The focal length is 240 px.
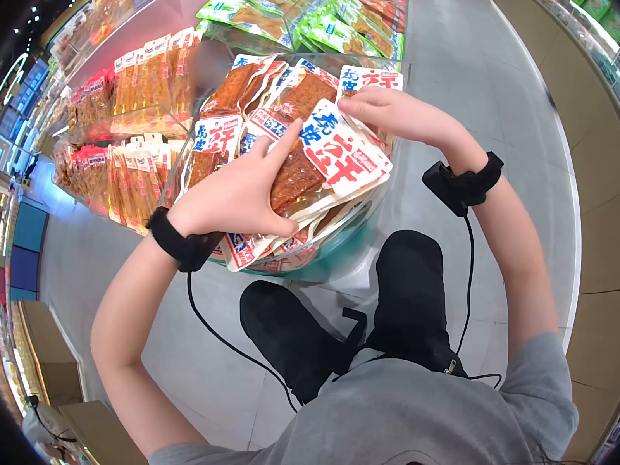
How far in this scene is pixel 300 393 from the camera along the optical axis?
1.540ft

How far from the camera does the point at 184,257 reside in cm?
17.6

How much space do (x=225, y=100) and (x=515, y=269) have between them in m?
0.433

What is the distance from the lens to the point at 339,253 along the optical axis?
2.503ft

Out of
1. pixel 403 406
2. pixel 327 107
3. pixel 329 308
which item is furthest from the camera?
pixel 329 308

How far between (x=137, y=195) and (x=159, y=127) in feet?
0.422

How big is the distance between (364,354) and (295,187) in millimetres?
381

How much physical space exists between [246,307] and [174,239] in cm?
39.8

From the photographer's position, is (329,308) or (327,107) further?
(329,308)

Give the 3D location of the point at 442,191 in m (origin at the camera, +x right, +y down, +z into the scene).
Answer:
(0.158, -0.049, 0.252)

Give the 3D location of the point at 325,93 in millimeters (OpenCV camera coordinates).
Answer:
(20, -199, 299)

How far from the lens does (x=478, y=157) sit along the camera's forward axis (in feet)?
0.570

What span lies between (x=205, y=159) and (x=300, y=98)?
0.153 m

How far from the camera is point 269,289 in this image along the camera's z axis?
0.546 meters

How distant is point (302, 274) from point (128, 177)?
1.936 ft

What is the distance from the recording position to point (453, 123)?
0.173 meters

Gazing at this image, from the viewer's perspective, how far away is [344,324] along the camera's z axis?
0.763 metres

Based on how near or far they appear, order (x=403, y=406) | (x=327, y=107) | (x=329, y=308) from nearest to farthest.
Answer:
(x=403, y=406)
(x=327, y=107)
(x=329, y=308)

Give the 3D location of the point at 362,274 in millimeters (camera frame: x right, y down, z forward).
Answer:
(186, 149, 827)

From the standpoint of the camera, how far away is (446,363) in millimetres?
339

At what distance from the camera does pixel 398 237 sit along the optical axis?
52.0 centimetres

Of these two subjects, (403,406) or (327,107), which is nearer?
(403,406)
